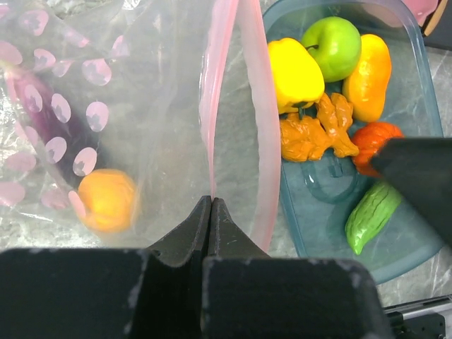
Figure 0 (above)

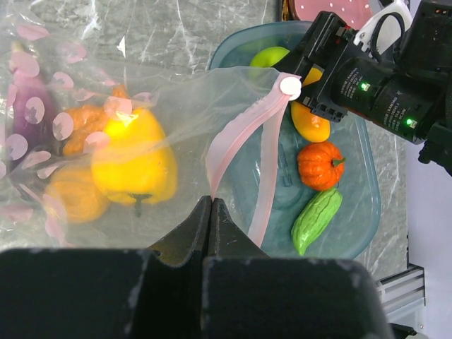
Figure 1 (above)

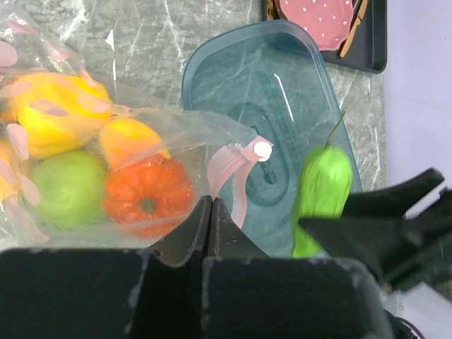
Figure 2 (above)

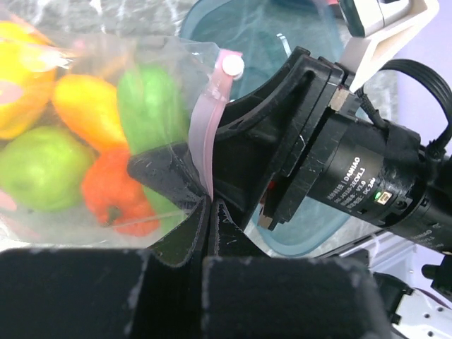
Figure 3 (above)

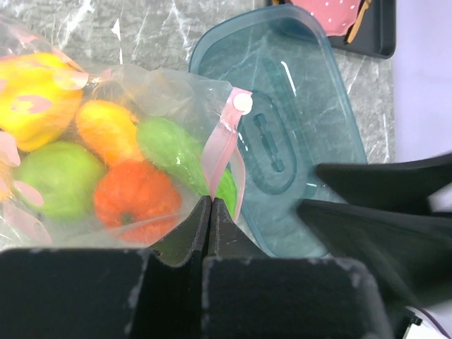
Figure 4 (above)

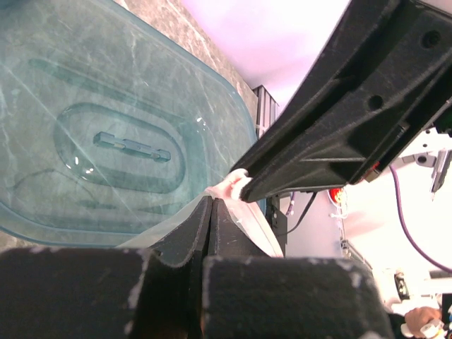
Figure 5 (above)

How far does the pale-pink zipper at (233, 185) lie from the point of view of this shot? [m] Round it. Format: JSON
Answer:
{"value_m": 0.15}
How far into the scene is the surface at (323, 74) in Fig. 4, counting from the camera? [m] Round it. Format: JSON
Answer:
{"value_m": 0.53}
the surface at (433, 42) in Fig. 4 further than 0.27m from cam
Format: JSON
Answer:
{"value": true}
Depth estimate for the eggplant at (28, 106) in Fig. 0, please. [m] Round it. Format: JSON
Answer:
{"value_m": 0.30}
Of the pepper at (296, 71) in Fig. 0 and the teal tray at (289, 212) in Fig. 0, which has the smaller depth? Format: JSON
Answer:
{"value": "pepper"}
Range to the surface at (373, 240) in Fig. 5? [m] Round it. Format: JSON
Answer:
{"value_m": 1.26}
